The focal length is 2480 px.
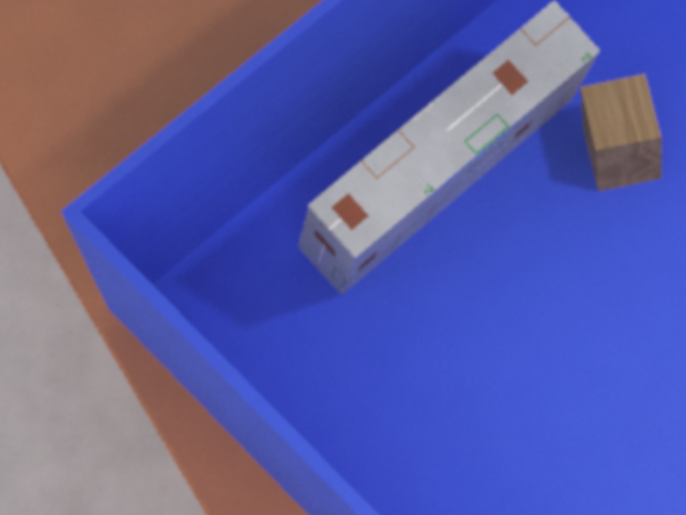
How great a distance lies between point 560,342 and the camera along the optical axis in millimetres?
1364

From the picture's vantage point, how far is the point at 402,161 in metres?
1.319

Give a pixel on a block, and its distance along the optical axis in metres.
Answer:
(621, 131), 1.362 metres

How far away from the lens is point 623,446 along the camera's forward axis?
4.370 ft

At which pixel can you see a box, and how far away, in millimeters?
(446,148), 1322 millimeters

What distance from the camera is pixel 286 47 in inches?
52.50

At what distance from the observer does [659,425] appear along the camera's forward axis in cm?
133.5
